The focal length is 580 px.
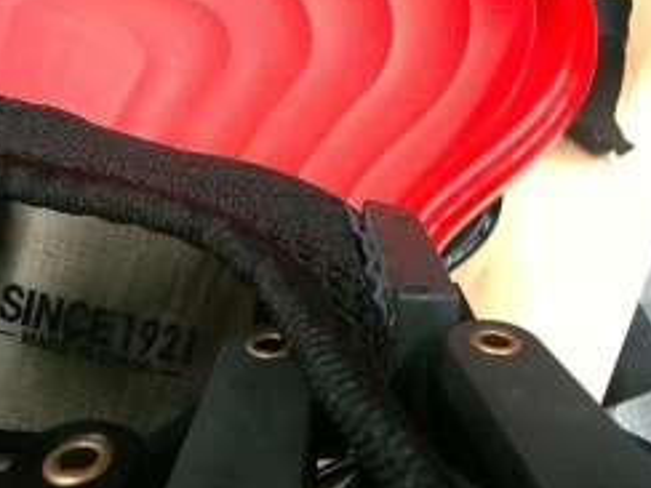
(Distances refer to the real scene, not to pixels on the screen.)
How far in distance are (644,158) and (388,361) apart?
48.5cm

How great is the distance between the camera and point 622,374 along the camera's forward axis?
52.9cm

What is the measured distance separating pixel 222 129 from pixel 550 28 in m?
0.12

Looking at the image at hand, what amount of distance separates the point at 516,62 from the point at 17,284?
17.0cm

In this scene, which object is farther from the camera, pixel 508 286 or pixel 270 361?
pixel 508 286

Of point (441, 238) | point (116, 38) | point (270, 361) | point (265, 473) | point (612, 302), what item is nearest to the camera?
point (265, 473)

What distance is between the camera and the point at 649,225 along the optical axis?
48.2cm

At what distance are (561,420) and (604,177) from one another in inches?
18.99

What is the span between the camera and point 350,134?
19.0cm

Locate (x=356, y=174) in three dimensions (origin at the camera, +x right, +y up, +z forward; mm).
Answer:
(10, 23, 191)

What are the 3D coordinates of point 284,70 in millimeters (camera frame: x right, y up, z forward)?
(-13, 54, 182)

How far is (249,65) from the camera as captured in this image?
7.06 inches

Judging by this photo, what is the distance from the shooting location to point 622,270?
47.9 centimetres

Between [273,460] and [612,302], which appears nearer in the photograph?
[273,460]

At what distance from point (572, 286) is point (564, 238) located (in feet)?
0.13

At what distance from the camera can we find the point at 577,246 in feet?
1.60

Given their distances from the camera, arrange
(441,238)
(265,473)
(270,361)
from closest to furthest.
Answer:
1. (265,473)
2. (270,361)
3. (441,238)

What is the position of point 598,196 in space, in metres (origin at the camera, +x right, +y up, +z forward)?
(0.228, 0.040, 0.491)

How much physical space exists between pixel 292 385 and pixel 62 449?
2.8 centimetres

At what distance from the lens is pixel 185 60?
17.3 cm

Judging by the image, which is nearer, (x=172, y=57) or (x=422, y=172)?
(x=172, y=57)

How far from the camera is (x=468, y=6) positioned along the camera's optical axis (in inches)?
7.91

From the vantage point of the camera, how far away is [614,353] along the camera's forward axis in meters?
0.47
